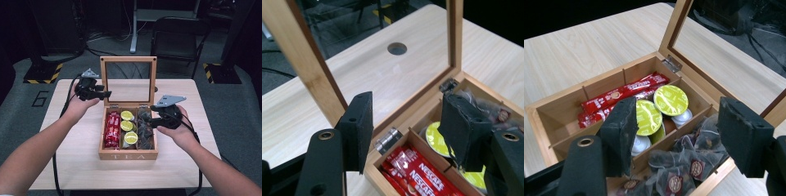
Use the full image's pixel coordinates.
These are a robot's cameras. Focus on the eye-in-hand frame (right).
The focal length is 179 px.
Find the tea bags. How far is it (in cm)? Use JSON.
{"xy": [685, 159], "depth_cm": 22.8}
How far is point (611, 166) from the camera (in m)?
0.074
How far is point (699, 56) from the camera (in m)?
0.295
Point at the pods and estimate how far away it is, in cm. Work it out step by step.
Position in the image: (670, 101)
Edge pixels: (656, 90), (686, 110)
Apparent size = sqrt((686 - 656)^2 + (110 - 90)^2) = 36 px
True size ≈ 5.4 cm
Depth = focal length * true size / apparent size = 179 * 5.4 / 36 = 26.9 cm
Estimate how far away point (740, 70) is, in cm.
25.5
